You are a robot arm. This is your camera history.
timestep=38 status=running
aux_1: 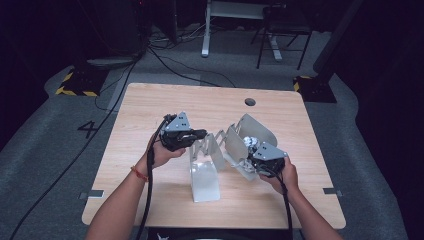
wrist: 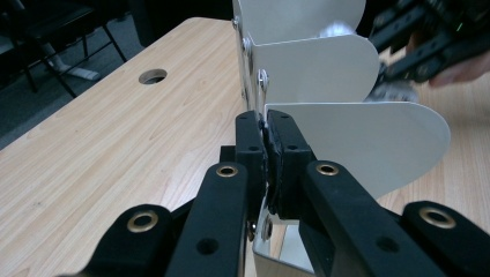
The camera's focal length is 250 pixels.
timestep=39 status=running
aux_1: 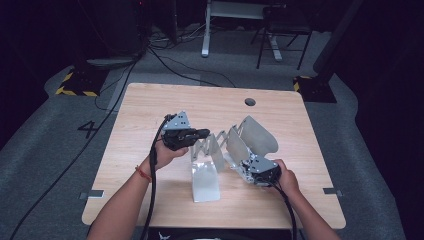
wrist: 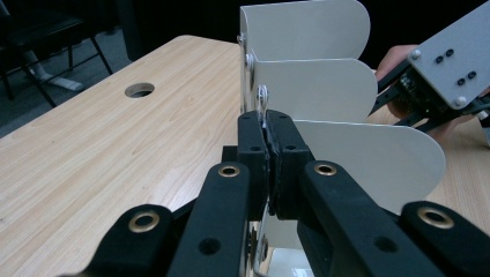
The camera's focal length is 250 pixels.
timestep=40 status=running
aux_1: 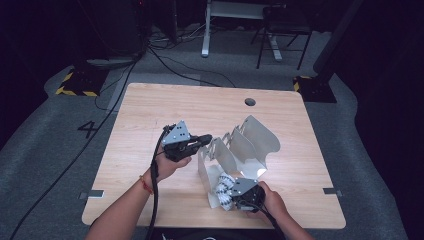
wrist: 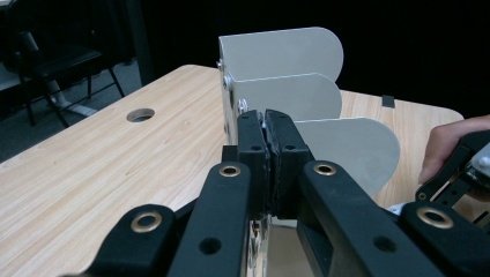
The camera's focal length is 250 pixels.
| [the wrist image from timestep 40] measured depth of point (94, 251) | 246 mm |
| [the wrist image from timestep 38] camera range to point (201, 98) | 385 mm |
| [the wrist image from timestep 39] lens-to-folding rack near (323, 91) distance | 178 mm |
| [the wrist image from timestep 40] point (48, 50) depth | 1579 mm |
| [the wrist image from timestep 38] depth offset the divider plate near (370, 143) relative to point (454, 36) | -61 mm |
